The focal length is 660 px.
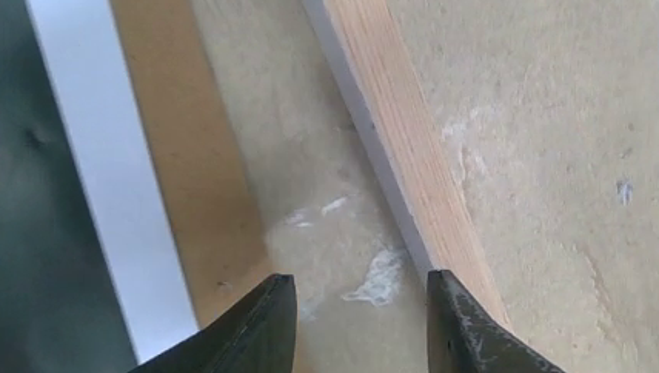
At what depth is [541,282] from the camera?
21.3 cm

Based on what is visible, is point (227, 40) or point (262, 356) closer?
point (262, 356)

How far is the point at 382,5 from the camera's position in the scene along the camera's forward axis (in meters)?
0.170

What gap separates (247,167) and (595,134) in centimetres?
11.1

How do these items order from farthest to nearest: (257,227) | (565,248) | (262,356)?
(565,248) → (257,227) → (262,356)

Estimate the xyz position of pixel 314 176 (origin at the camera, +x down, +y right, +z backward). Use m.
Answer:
(-0.003, -0.003, -0.182)

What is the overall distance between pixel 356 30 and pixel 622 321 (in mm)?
144

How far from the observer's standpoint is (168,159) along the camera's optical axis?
0.552ft

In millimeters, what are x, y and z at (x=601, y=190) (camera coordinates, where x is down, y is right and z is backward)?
(1, 90, -210)

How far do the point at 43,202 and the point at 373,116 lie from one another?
0.083m

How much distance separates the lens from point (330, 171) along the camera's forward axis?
0.184m

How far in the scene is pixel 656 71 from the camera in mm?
205

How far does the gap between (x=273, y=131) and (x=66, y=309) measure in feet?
0.220

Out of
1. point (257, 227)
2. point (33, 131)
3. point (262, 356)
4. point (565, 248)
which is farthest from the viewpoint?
point (565, 248)

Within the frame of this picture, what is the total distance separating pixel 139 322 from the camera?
0.576ft

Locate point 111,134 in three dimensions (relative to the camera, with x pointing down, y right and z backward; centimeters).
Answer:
(-1.2, -5.1, -16.3)

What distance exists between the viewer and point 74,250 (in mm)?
167

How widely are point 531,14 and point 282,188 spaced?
0.088 meters

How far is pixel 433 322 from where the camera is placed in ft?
0.424

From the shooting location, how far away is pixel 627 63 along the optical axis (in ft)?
0.660

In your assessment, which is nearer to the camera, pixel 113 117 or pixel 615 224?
pixel 113 117

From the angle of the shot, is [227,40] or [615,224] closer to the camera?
[227,40]

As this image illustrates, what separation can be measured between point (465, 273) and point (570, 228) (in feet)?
0.142
